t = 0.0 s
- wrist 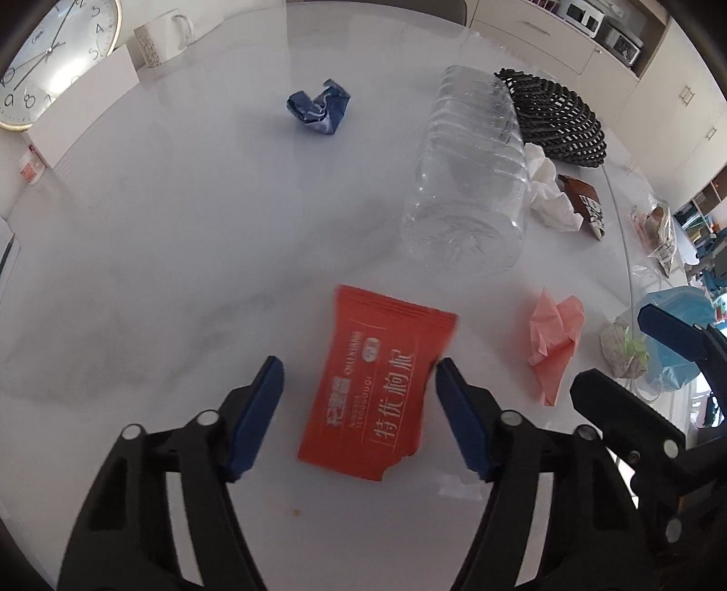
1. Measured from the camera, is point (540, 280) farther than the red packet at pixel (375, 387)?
Yes
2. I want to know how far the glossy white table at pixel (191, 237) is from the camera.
142 millimetres
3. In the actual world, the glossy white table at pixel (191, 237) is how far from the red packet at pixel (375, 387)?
132 millimetres
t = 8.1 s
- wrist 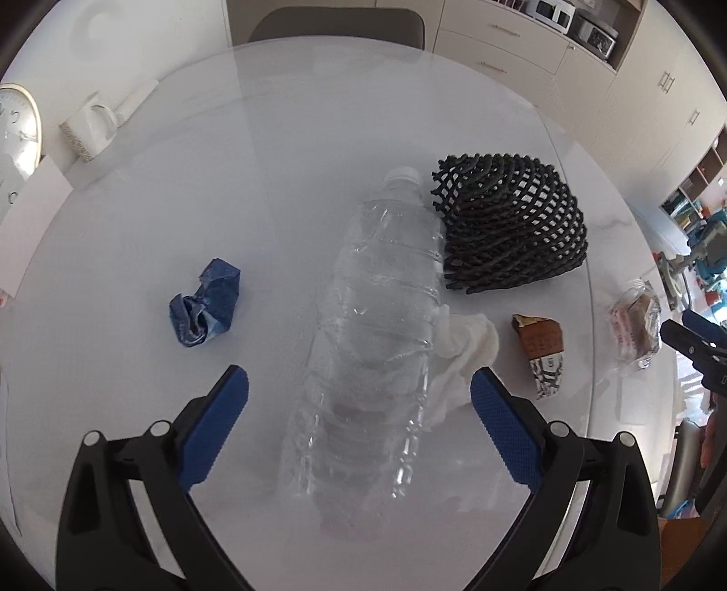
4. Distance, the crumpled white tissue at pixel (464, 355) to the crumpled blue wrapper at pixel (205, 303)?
152 millimetres
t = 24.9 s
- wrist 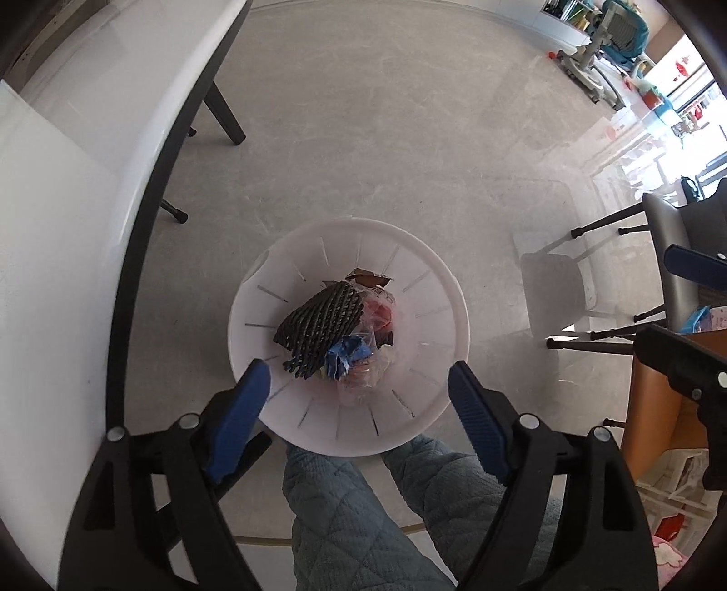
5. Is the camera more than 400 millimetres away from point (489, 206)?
Yes
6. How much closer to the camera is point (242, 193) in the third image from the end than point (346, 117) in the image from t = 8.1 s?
118 millimetres
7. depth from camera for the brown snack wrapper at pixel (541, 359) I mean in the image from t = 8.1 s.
153 millimetres
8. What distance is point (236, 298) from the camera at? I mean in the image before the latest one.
175 millimetres
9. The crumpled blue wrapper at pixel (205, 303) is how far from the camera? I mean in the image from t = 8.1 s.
150 millimetres
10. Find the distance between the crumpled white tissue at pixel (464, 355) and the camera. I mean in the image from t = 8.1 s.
142 millimetres
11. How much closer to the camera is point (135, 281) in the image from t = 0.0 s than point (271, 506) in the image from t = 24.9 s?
570 millimetres
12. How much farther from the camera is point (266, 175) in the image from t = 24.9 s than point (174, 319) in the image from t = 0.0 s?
701 millimetres
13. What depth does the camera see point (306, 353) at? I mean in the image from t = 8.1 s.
169 millimetres
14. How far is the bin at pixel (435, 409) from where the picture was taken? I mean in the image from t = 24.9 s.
273 millimetres
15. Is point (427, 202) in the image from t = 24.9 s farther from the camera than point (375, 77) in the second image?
Yes
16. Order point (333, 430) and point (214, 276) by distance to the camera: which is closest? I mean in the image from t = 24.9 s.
Point (333, 430)
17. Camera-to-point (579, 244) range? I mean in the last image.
880 millimetres
